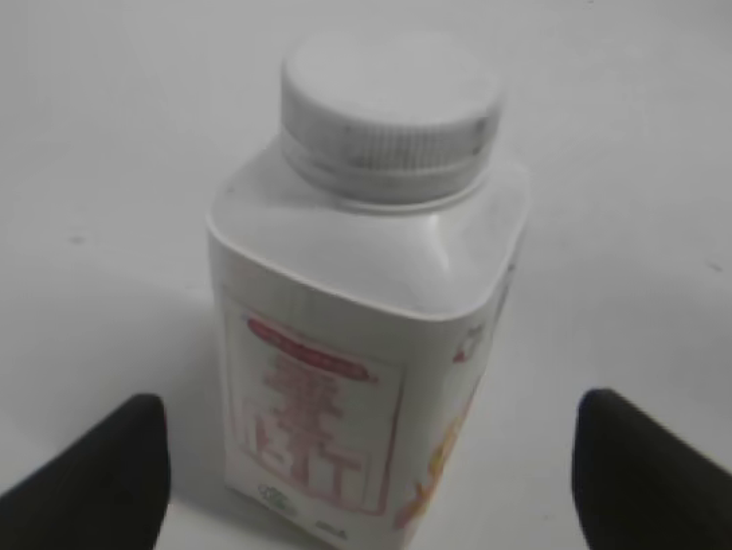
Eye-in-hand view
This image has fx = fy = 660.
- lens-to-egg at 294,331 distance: not visible
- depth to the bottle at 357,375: 4.8 in
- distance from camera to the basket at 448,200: basket not visible
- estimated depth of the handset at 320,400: not in this picture
